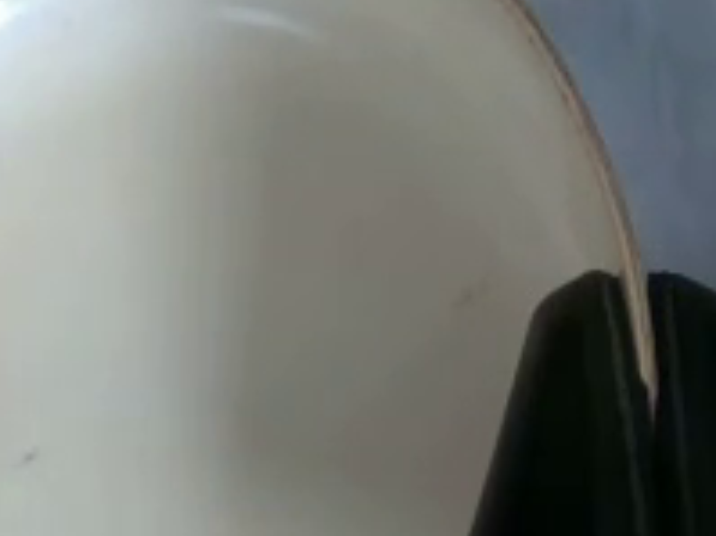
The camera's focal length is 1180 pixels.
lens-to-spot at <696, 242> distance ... 0.812 m
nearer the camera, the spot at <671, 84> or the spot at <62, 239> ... the spot at <62, 239>
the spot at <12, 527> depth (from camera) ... 0.167 m
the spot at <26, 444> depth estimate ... 0.168 m
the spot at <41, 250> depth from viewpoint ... 0.170 m
